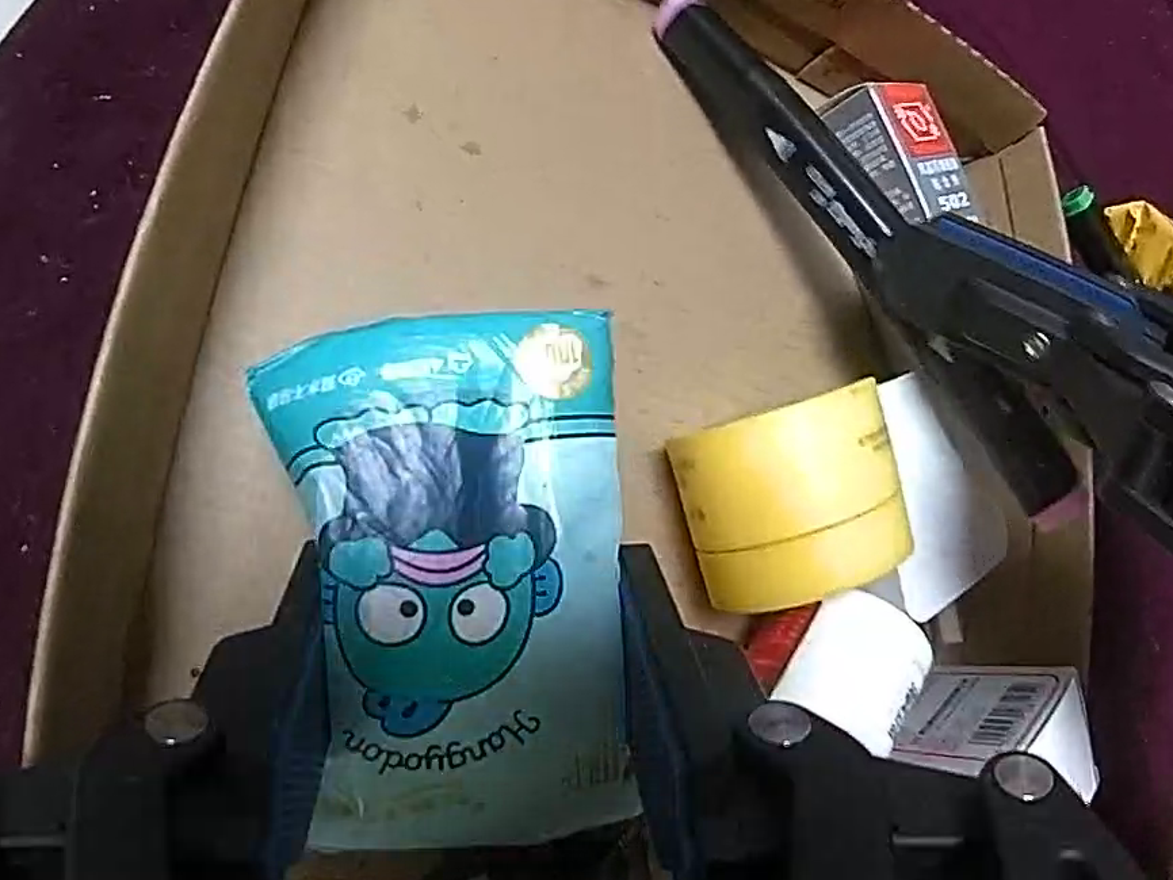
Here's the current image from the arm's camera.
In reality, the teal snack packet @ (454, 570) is 0.039 m wide.
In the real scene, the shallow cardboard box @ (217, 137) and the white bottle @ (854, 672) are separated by 0.135 m, point to point.
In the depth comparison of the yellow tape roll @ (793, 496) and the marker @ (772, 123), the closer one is the yellow tape roll.
